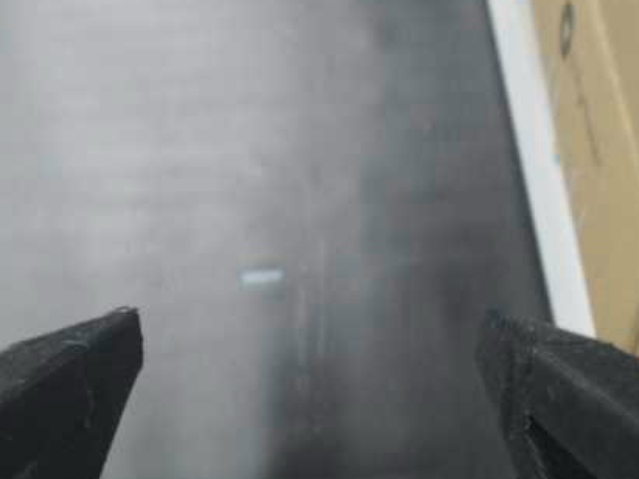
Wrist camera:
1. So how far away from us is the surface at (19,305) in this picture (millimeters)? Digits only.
465
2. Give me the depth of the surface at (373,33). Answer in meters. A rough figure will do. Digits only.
0.58
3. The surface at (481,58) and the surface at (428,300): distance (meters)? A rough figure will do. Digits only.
0.17
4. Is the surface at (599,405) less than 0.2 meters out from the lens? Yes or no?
yes
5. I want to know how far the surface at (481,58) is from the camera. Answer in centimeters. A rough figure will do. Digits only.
56
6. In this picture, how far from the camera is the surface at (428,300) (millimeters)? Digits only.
452
